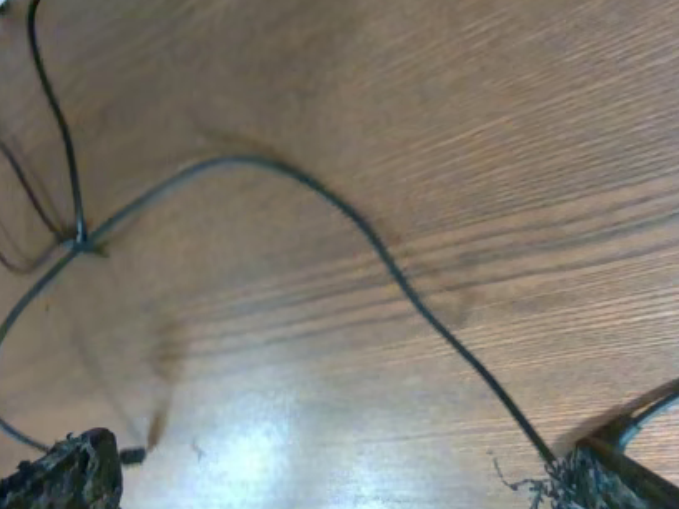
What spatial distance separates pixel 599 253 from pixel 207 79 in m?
0.208

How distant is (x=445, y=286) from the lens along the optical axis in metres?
0.256

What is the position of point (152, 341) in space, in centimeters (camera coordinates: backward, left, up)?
(-36.5, 12.6, -5.9)

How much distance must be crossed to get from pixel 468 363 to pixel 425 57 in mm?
143

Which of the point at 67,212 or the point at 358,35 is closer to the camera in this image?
the point at 358,35

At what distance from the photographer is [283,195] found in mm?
282

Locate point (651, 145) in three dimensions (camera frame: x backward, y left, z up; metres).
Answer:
(-0.201, -0.118, 0.041)

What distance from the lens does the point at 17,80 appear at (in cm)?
34.8

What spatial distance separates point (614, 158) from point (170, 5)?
22.6 centimetres

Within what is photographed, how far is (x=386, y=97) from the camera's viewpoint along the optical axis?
24.2 cm

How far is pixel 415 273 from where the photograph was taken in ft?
0.857

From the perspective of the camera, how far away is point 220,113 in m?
0.285

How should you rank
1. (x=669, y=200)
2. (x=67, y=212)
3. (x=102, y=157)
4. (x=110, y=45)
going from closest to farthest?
1. (x=669, y=200)
2. (x=110, y=45)
3. (x=102, y=157)
4. (x=67, y=212)

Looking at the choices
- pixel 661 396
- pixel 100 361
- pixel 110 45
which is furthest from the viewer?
pixel 100 361

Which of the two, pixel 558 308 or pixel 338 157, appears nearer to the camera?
pixel 558 308

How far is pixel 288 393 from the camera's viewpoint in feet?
1.055

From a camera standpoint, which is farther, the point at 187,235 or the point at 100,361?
the point at 100,361

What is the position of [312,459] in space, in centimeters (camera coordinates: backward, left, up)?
(-33.0, 1.7, -12.6)

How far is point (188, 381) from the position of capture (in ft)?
1.179

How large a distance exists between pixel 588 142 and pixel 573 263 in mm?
51

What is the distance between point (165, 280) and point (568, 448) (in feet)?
0.811

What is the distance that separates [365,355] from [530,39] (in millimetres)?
170

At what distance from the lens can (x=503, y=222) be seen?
235 millimetres
